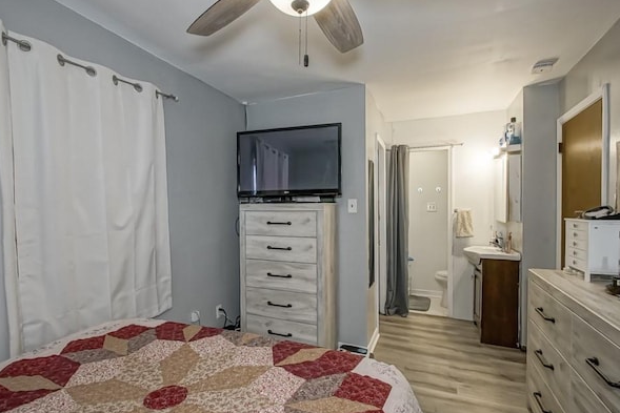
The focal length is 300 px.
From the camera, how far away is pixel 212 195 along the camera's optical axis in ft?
8.93

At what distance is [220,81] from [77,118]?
126 centimetres

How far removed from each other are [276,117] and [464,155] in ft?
7.56

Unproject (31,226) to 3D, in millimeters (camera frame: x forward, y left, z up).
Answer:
(1389, 1310, -94)

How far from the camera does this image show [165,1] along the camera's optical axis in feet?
5.11

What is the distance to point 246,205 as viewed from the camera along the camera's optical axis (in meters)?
2.65

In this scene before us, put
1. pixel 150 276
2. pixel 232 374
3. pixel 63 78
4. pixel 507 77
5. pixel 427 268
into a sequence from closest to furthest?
pixel 232 374 < pixel 63 78 < pixel 150 276 < pixel 507 77 < pixel 427 268

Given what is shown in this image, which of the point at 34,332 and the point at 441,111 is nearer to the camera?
the point at 34,332

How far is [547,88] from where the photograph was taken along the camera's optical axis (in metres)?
2.64

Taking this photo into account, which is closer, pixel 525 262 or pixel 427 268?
pixel 525 262

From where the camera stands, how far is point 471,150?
3568mm

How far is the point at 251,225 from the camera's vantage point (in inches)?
104

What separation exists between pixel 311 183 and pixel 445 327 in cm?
228

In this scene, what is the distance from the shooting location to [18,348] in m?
1.32

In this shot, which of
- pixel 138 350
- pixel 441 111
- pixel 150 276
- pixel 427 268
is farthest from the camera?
pixel 427 268

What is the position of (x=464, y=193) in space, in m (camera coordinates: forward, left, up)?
(3.62, -1.88, 0.15)

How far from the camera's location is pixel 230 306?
292 cm

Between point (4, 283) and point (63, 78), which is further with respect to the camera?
point (63, 78)

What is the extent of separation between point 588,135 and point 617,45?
22.6 inches

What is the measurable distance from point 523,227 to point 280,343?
254 cm

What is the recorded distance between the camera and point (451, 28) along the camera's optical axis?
178cm

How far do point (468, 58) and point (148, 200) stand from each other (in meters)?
2.48

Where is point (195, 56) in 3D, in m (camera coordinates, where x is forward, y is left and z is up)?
(2.14, 0.83, 1.09)
